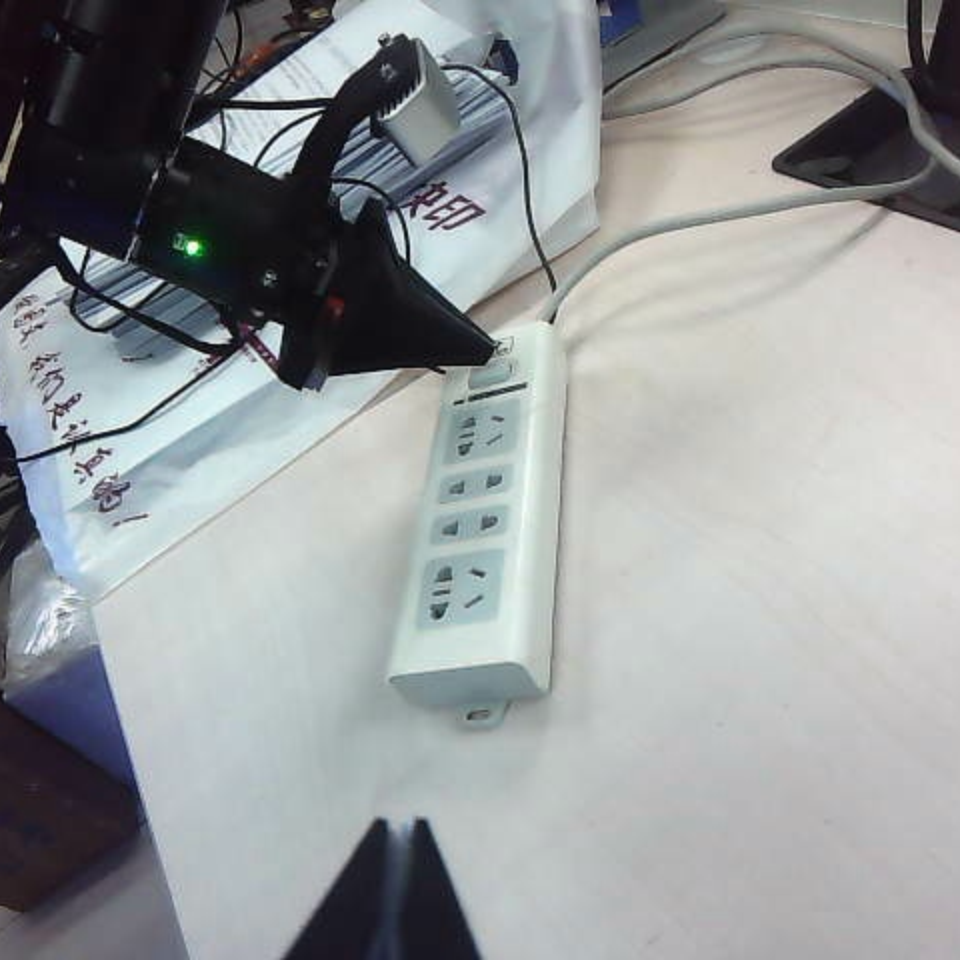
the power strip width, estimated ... 58 millimetres
